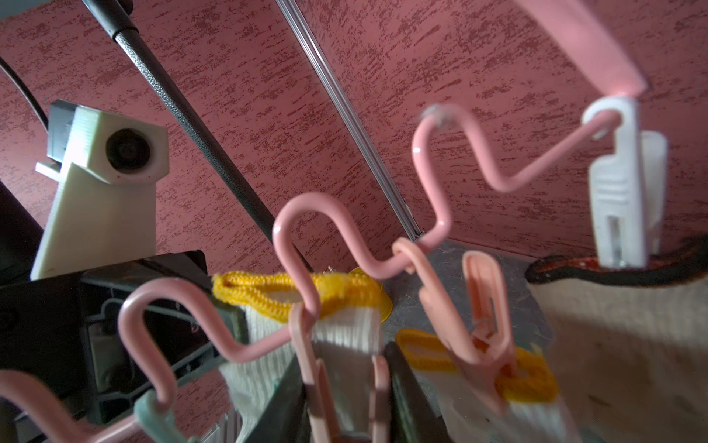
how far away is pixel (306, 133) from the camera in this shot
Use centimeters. 73.1 centimeters
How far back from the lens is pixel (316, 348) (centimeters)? 8.5 centimeters
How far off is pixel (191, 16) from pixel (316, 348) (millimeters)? 801 millimeters
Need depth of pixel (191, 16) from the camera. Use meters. 0.597 meters
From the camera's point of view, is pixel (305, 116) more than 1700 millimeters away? No
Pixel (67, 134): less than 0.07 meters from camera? No
